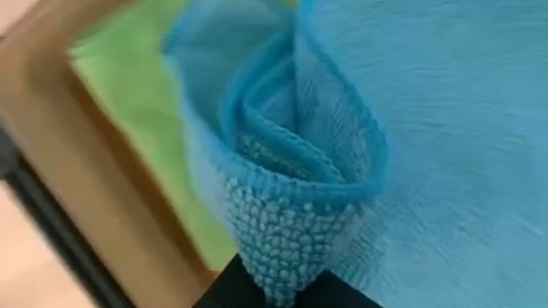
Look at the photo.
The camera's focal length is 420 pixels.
**Give a pixel on a lime green towel, and its distance along the optical axis in centimetres. Write none for anything that's not in the picture.**
column 139, row 73, 19.6 centimeters

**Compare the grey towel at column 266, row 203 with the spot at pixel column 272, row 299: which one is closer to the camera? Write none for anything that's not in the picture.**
none

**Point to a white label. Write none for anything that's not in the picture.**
none

